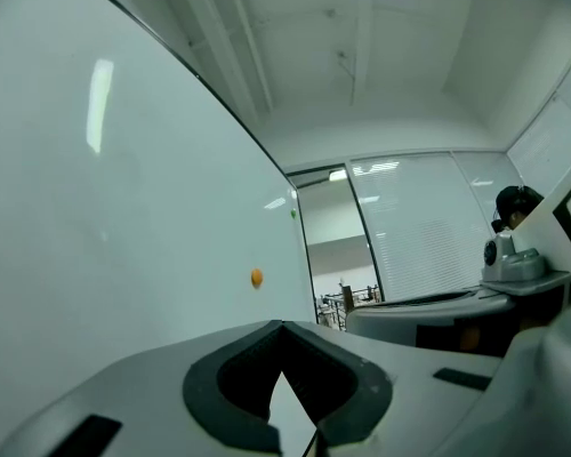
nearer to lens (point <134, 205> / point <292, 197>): Point <134, 205>
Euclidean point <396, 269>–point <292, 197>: 41.2 in
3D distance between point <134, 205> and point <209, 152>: 6.9 in
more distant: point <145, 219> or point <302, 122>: Point <302, 122>
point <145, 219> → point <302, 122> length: 80.5 in
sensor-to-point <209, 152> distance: 10.7 in
